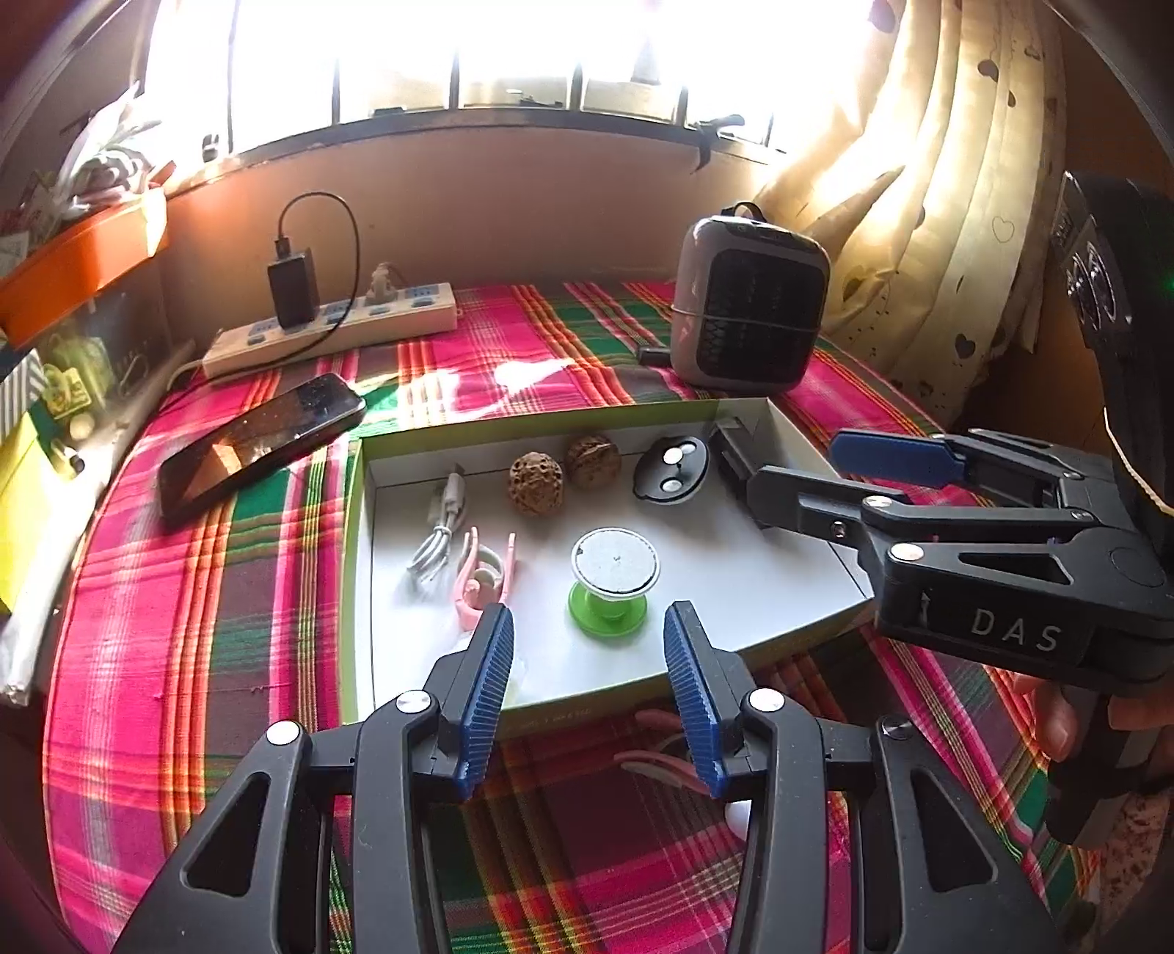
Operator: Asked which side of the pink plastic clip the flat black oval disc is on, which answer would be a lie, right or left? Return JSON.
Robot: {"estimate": "left"}
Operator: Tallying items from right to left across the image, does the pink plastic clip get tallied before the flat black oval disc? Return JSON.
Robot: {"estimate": "no"}
